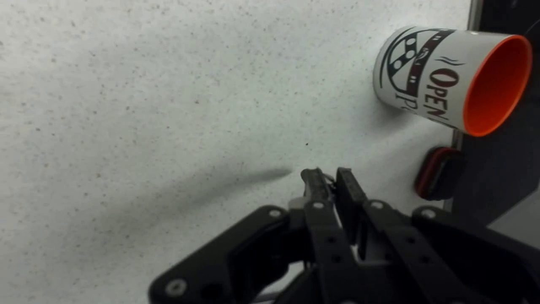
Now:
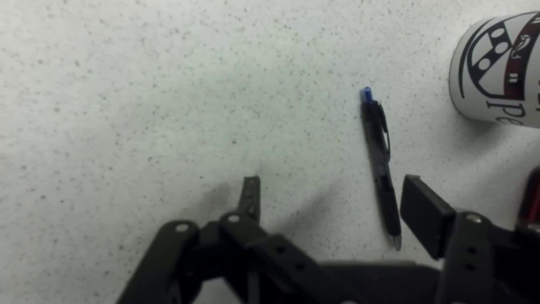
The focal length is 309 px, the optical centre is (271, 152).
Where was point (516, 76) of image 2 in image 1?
[415, 78]
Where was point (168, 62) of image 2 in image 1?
[149, 31]
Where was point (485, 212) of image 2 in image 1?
[389, 179]
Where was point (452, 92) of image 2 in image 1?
[375, 81]
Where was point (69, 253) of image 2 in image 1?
[56, 176]
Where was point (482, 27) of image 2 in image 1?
[403, 33]
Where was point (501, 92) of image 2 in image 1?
[404, 88]
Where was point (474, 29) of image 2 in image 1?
[397, 34]
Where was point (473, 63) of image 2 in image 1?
[391, 62]
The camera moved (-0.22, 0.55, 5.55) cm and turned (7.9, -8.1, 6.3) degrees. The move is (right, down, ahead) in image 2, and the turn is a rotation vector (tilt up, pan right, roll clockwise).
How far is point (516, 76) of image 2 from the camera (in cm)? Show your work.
In image 1: (415, 78)
Lens distortion: small
Corrected for the turn = (415, 78) rotated by (-7.9, 8.1, -6.3) degrees = (460, 99)
Parallax in x = 460 - 516 = -56 px
Pixels from centre = 460 - 271 = 189 px
Depth = (focal length * move right - pixels from centre * move ahead) / parallax = (309 * (-0.22) - 189 * 5.55) / (-56) = (-67.98 - 1048.95) / (-56) = -1116.93 / (-56) = 19.9 cm
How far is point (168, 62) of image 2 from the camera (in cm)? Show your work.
In image 1: (149, 31)
Lens distortion: small
Corrected for the turn = (149, 31) rotated by (-7.9, 8.1, -6.3) degrees = (192, 93)
Parallax in y = 93 - 62 = 31 px
Pixels from centre = 93 - 152 = -59 px
Depth = (focal length * move down - pixels from centre * move ahead) / parallax = (309 * 0.55 - (-59) * 5.55) / 31 = (169.95 - (-327.45)) / 31 = 497.4 / 31 = 16.0 cm
